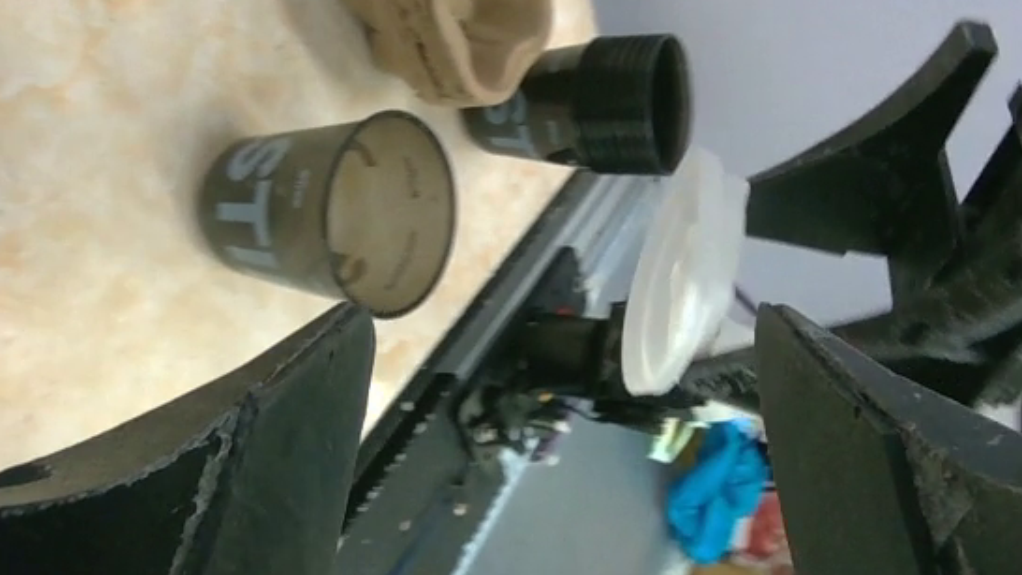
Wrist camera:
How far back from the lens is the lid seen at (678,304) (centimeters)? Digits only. 25.6
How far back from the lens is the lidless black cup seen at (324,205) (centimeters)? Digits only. 31.1
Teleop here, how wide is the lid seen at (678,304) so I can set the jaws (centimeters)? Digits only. 3.2
